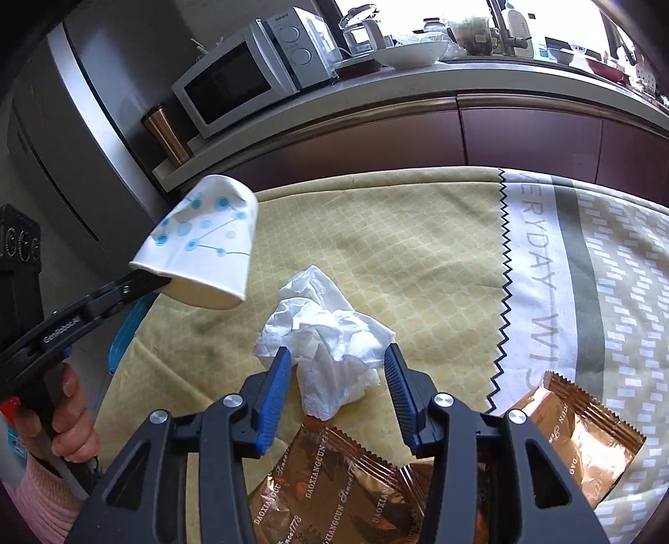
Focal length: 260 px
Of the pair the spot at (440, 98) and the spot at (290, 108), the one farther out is the spot at (290, 108).
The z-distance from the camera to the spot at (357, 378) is 0.120 metres.
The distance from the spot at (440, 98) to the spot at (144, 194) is 0.736 metres.
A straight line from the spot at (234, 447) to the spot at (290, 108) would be 0.501 metres long.
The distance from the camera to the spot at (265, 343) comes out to 0.129 metres.
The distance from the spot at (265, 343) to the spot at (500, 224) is 0.182 metres.
